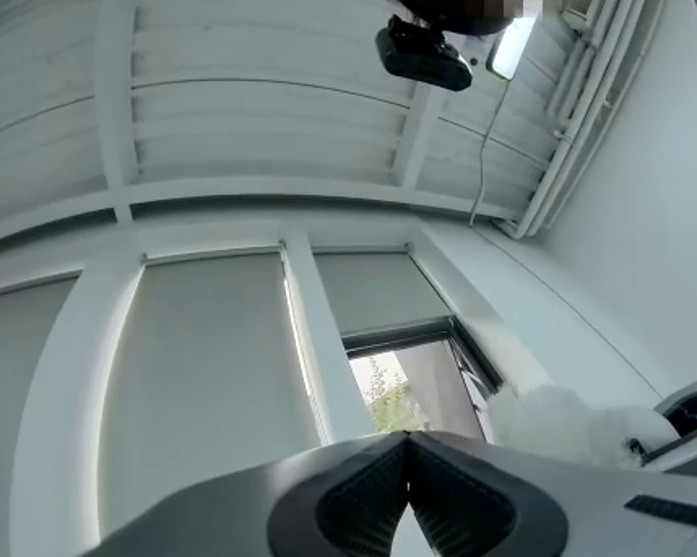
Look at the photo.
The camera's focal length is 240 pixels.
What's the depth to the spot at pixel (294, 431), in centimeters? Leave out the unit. 66.3
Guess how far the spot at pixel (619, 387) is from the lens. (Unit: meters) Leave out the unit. 0.681
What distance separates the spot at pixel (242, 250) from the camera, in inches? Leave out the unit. 52.1
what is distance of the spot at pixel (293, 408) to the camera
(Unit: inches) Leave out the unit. 28.4
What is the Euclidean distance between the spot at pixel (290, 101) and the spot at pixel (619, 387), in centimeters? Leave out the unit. 228.0
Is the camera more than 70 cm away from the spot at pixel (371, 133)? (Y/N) Y
